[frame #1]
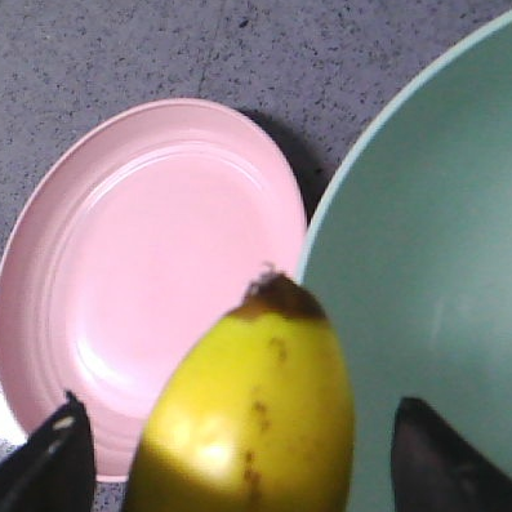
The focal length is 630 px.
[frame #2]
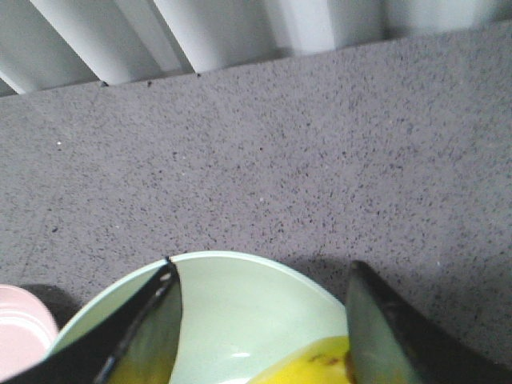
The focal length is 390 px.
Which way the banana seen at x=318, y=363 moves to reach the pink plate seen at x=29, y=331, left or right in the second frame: left.
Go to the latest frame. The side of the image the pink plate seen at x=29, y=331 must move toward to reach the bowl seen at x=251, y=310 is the right.
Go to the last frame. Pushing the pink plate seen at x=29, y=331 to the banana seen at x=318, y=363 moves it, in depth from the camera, closer
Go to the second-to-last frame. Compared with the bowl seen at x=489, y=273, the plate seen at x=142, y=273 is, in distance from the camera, farther.
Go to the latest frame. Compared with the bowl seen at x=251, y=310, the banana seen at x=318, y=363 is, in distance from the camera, closer.
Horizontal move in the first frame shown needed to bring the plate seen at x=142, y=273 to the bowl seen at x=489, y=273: right.
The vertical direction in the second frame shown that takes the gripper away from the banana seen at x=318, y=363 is up.
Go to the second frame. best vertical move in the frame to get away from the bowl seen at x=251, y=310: up
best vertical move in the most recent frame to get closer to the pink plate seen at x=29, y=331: down
